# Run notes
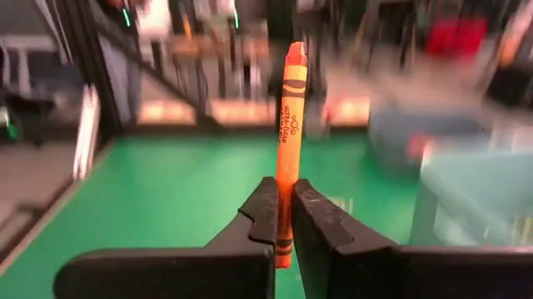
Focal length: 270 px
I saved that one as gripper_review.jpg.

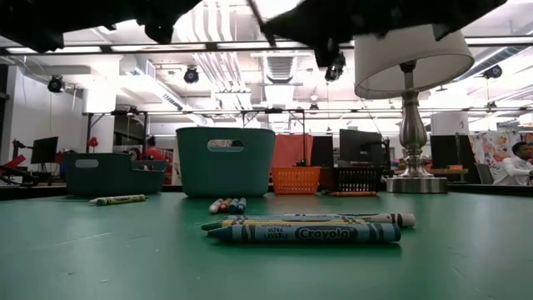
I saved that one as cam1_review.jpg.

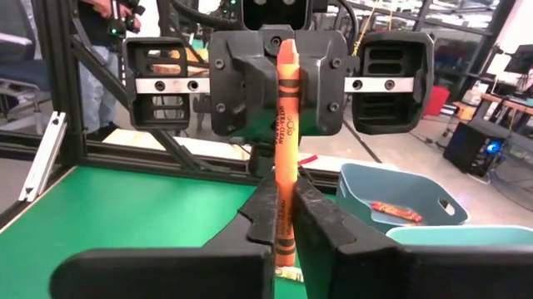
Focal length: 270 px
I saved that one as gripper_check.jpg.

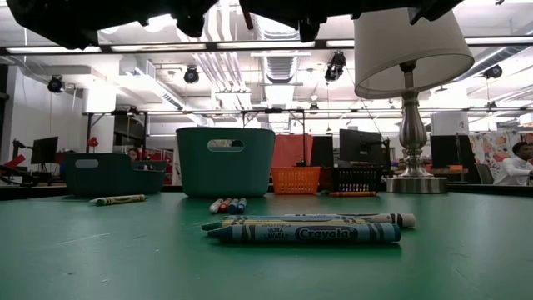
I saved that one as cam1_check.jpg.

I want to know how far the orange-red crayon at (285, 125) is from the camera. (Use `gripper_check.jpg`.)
0.098 m

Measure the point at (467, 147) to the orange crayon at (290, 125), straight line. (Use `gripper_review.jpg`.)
0.315 m

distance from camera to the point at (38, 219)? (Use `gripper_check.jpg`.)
0.384 m

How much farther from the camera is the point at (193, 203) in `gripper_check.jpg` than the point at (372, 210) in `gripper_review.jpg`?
0.087 m

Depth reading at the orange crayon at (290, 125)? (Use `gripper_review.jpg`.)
0.098 m

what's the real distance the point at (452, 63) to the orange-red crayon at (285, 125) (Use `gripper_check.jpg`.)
5.103 m

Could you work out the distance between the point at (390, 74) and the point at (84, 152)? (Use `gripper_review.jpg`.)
4.135 m

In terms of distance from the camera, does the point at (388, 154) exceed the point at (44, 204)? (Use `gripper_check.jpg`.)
yes

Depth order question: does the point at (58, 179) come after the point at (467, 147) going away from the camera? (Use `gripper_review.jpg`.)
yes

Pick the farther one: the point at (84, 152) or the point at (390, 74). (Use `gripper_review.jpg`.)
the point at (390, 74)

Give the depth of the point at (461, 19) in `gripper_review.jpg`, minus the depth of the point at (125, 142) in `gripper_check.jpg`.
3.189 m

